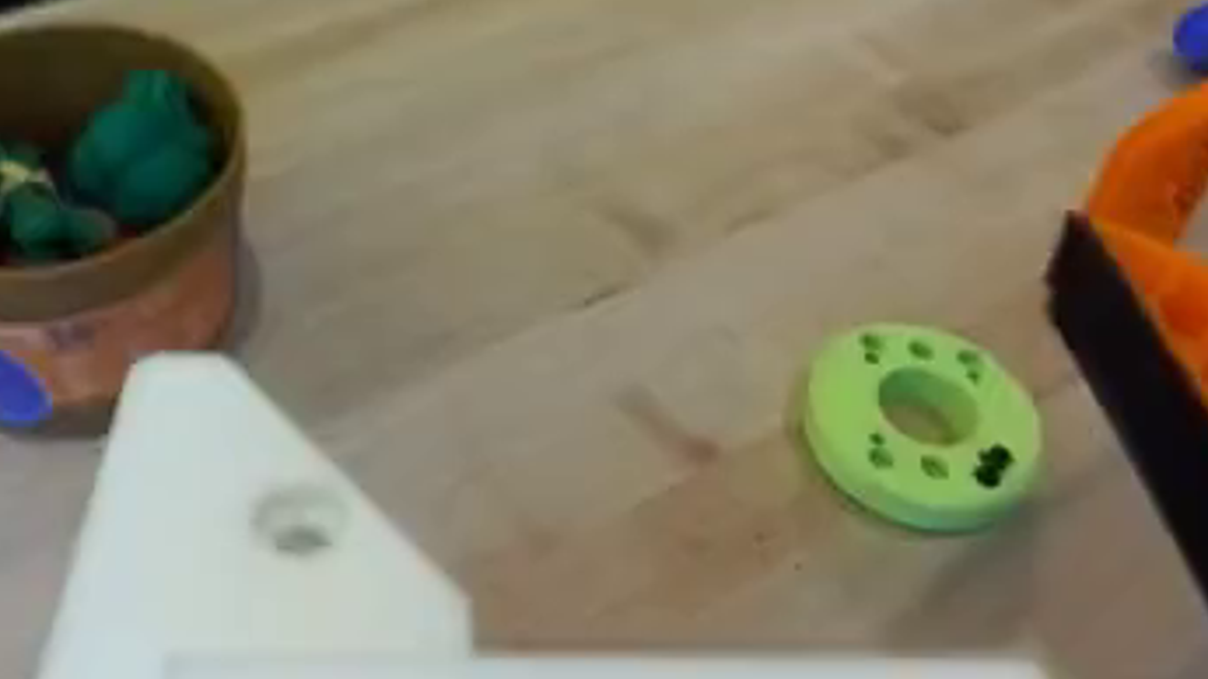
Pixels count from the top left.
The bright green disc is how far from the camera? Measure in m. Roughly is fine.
0.51

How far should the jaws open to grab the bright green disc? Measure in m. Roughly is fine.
0.09

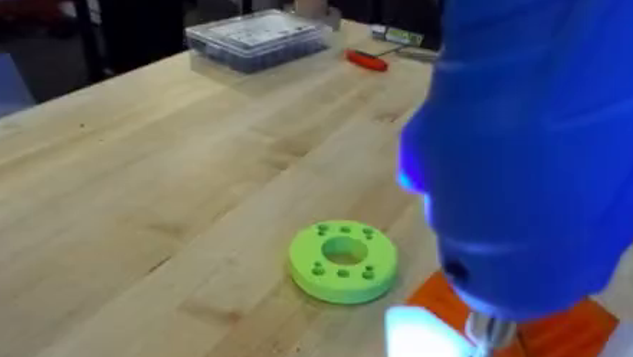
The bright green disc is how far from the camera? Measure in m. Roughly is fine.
0.44

